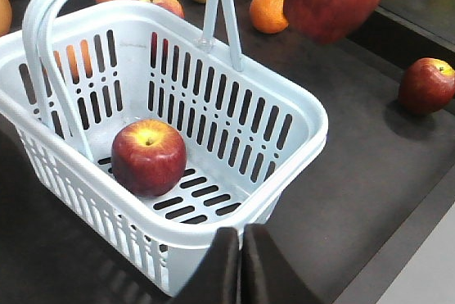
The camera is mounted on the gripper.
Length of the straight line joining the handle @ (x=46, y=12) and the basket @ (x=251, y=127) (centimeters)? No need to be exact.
Estimated: 22 centimeters.
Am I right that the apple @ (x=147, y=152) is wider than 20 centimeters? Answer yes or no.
No
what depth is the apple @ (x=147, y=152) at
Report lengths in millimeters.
About 400 millimeters.
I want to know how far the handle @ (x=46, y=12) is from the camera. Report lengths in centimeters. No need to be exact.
That's 25 centimeters.
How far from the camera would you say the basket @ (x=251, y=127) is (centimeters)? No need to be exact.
The depth is 42 centimeters.
